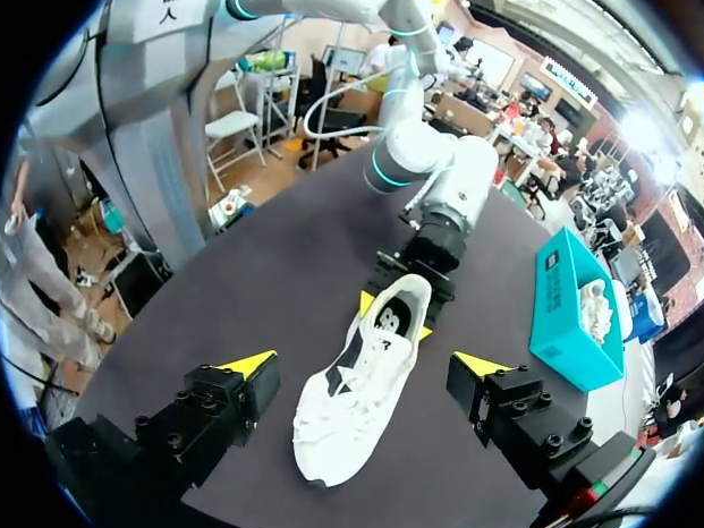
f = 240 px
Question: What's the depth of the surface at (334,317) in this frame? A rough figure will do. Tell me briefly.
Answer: Relative to the camera, the surface at (334,317) sits at a depth of 360 mm.

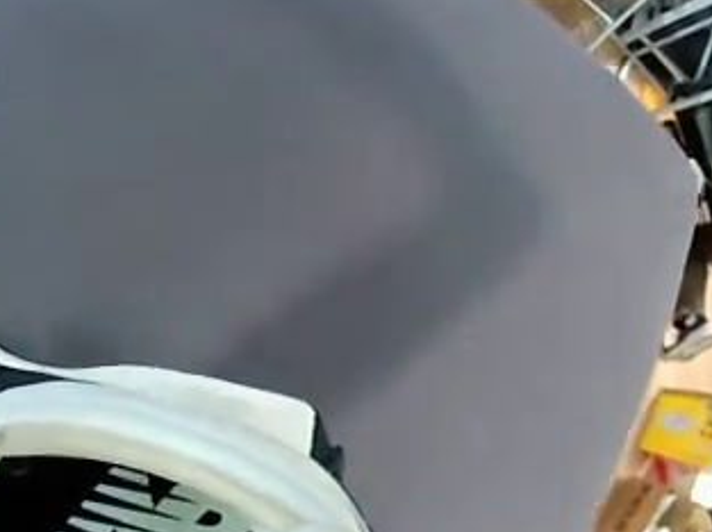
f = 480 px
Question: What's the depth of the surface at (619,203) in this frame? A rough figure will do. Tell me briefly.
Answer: Relative to the camera, the surface at (619,203) sits at a depth of 504 mm.

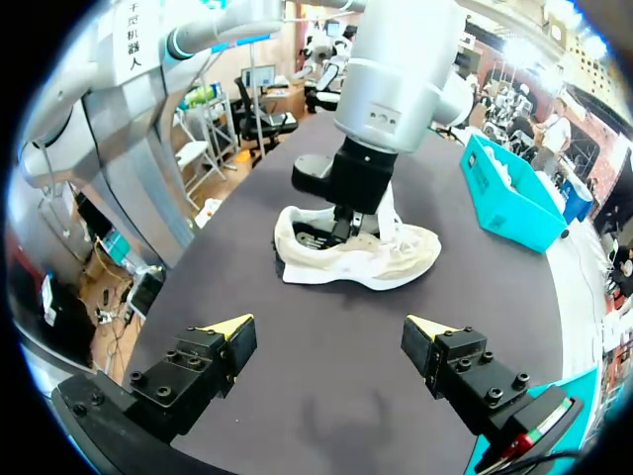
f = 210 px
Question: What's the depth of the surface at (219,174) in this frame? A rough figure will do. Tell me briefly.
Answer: Relative to the camera, the surface at (219,174) sits at a depth of 1773 mm.

